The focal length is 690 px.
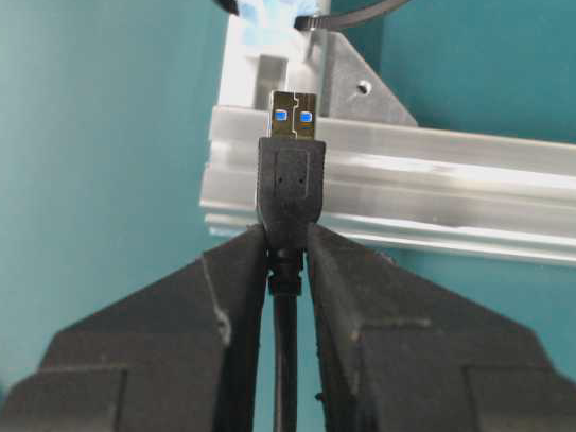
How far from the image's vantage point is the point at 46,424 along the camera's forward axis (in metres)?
0.065

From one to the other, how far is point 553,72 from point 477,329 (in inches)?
7.08

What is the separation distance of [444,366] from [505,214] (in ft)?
0.418

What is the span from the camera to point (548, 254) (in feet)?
0.683

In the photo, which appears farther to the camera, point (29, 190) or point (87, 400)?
point (29, 190)

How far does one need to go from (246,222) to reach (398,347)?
128 millimetres

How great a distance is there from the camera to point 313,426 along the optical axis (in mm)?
201

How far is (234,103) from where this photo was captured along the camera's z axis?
0.198 m

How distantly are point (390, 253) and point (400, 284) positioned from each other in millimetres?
115

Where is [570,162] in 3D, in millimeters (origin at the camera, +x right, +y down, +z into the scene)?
(81, -15, 198)

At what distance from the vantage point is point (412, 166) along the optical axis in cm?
19.7

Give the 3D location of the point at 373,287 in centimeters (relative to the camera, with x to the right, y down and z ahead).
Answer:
(1.3, 1.0, 10.1)

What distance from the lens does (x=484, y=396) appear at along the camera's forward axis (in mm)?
71

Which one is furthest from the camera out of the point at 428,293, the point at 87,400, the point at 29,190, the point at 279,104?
the point at 29,190

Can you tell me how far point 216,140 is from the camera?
0.645ft

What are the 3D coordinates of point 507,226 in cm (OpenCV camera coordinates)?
(6.1, 0.3, 19.3)

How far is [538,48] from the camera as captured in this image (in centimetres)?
24.0

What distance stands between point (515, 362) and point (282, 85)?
13.8 centimetres

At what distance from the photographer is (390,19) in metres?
0.240

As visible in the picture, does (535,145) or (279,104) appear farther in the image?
(535,145)

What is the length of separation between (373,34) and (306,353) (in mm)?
111

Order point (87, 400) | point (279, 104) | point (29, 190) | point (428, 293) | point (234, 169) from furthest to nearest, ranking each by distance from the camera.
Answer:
point (29, 190), point (234, 169), point (279, 104), point (428, 293), point (87, 400)

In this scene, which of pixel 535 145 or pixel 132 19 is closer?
pixel 535 145
